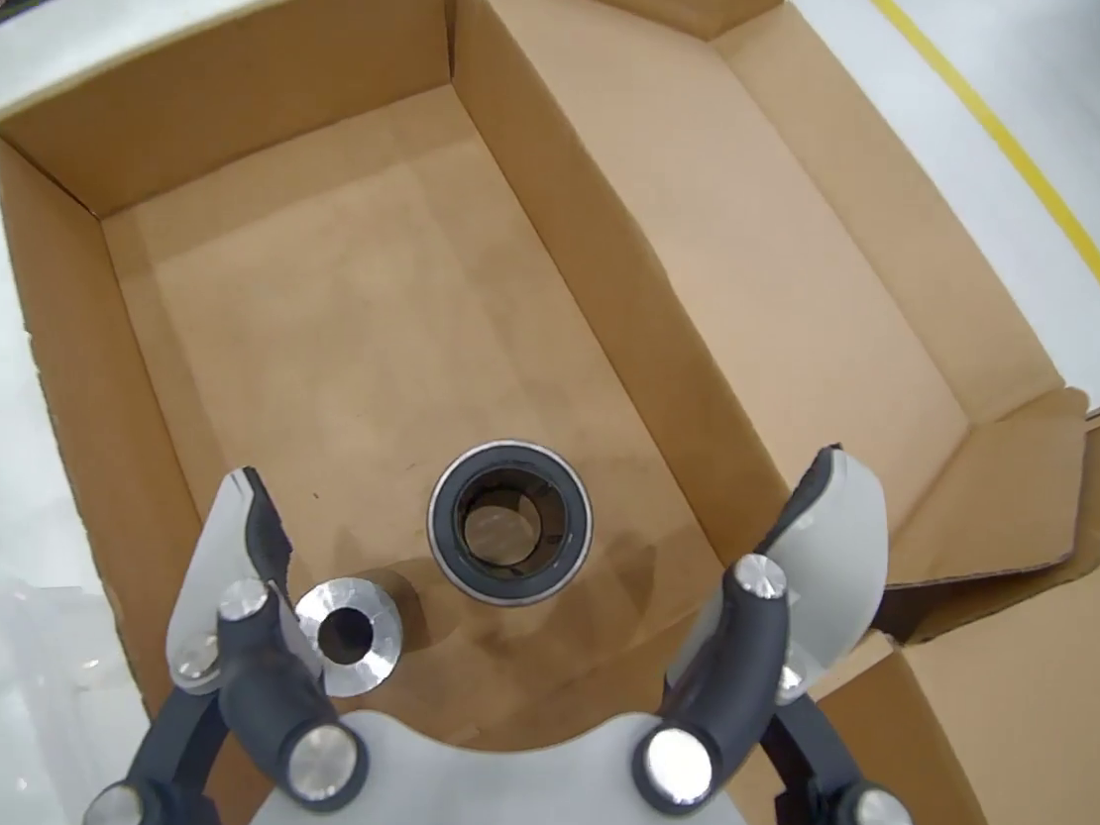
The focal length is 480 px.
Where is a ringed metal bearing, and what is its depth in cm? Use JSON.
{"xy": [504, 477], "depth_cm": 16.6}
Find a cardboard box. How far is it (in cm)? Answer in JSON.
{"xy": [580, 197], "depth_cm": 19.7}
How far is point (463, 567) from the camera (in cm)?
14.5
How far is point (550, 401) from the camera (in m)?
0.226
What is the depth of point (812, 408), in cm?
17.3
